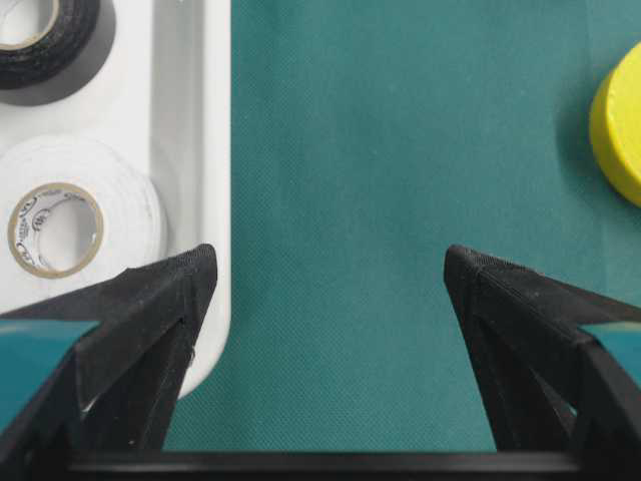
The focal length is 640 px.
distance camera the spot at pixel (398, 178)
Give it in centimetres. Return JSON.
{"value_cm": 25.9}
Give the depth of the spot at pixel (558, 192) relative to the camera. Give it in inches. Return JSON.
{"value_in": 10.0}
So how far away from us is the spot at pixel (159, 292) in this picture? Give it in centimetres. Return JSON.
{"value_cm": 12.6}
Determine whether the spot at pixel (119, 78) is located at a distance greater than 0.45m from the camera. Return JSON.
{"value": false}
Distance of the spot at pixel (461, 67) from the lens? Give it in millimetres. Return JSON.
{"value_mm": 265}
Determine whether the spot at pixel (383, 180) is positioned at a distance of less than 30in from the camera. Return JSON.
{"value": true}
